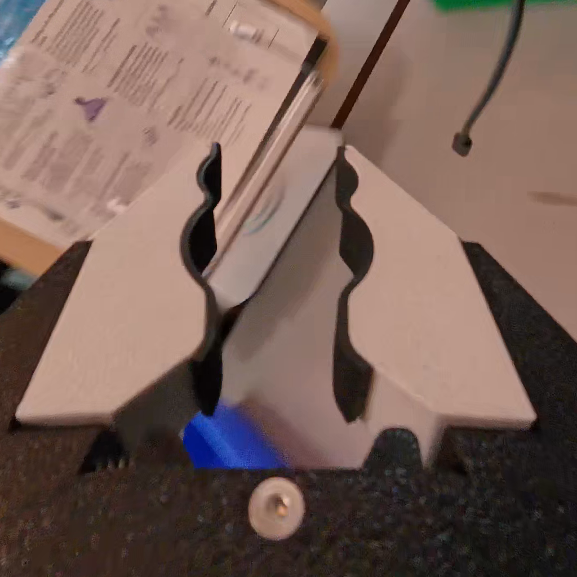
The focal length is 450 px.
What depth does the camera see the surface at <231, 573> at (cm)?
approx. 5.2 cm

depth of the surface at <111, 205>
In cm, please.
approx. 37.0 cm

I'm wondering how far the surface at <397, 55> is from the surface at <378, 310>. In cm, please.
approx. 50.7 cm

how far away is the surface at <350, 152> from the camera in this shot
In cm, please.
approx. 12.2 cm

What's the as-the-crow-flies distance from the surface at <118, 31> to the surface at <350, 152> (cm)?
approx. 34.0 cm

Which has more distance from the camera: the surface at <118, 31> or the surface at <378, 310>?
the surface at <118, 31>

Measure the straight-line distance from the surface at <165, 22> to the surface at <231, 573>. In cm, please.
approx. 42.2 cm

